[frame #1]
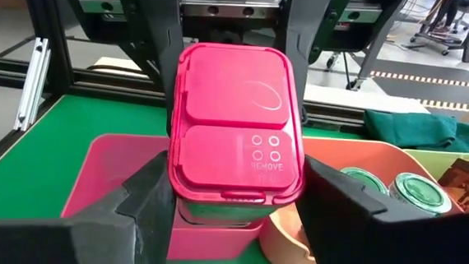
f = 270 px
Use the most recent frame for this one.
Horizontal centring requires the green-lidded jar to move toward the left.
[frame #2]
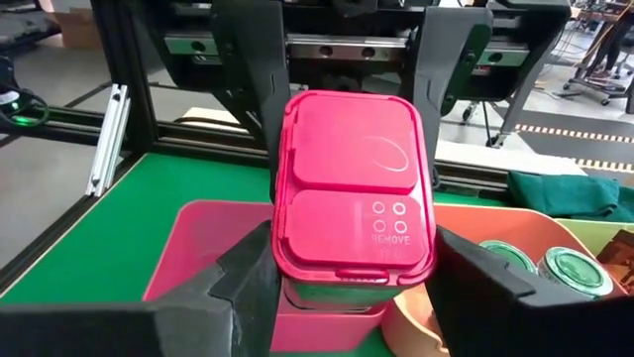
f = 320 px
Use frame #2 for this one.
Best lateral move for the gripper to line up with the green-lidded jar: right.
